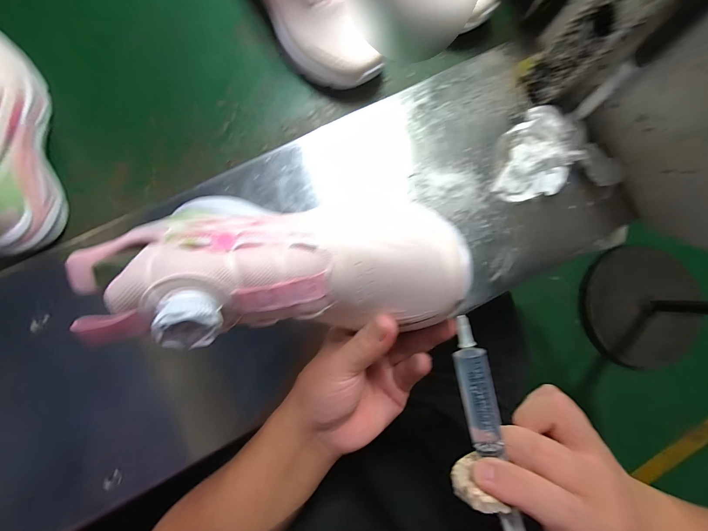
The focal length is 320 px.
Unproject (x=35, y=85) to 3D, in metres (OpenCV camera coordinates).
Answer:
(-0.324, -0.183, 0.325)

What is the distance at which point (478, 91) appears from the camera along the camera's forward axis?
0.339 metres

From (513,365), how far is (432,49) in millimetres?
455

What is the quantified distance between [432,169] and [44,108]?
0.405 metres

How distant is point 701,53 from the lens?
239mm

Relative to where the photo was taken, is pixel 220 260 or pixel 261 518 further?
pixel 261 518

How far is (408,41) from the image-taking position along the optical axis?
1.167 ft

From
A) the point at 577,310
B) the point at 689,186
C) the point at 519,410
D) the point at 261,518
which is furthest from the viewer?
the point at 577,310

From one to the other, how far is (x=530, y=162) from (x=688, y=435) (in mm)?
1275

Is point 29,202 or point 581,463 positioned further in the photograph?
point 29,202

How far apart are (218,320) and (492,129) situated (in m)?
0.327

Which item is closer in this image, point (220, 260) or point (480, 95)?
point (220, 260)

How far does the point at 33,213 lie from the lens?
29.3 cm

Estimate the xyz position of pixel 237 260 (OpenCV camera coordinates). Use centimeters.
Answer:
(-5.9, -0.2, 16.2)

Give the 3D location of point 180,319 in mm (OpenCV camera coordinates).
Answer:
(-78, 24, 143)

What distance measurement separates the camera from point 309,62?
34.0cm

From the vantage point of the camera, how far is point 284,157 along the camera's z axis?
32.5cm

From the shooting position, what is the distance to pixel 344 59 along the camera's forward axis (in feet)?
1.071

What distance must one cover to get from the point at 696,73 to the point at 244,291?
1.207 ft

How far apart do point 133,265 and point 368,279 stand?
0.115 m

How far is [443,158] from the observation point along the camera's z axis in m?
0.335

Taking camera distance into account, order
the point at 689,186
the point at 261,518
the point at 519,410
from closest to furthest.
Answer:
1. the point at 519,410
2. the point at 261,518
3. the point at 689,186

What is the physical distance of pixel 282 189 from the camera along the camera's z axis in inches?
12.53
